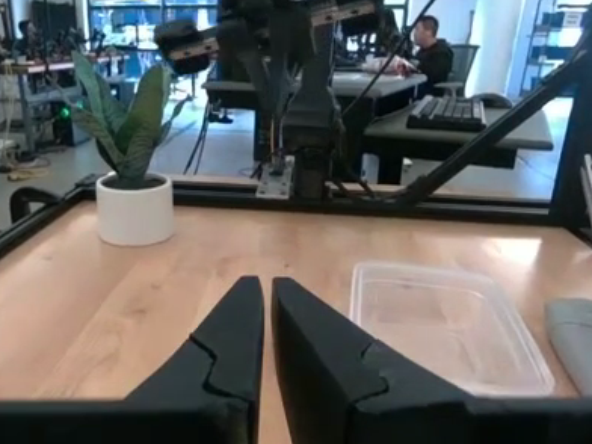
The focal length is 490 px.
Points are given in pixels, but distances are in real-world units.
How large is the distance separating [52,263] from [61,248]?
4.4 cm

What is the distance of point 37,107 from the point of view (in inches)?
158.89

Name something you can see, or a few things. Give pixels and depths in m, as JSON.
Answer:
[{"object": "white pot", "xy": [135, 198], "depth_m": 0.566}]

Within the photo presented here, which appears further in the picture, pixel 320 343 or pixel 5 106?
pixel 5 106

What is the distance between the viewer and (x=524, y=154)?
103.5 cm

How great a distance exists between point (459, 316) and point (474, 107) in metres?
0.850

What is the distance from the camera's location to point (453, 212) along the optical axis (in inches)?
29.03

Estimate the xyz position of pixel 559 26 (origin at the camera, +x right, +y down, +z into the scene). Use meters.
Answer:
(1.913, -1.440, 3.865)

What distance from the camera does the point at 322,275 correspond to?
0.547 meters

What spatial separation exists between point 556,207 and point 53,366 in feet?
2.219

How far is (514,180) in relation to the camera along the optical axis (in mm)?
968

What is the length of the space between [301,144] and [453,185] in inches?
11.55

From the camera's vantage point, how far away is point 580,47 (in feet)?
2.211

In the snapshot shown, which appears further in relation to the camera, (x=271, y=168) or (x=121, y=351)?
(x=271, y=168)

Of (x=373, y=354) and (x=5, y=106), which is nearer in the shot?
(x=373, y=354)

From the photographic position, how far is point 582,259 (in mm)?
635

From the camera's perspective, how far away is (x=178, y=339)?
411mm

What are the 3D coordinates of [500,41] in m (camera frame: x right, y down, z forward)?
(1.609, -1.442, 4.136)
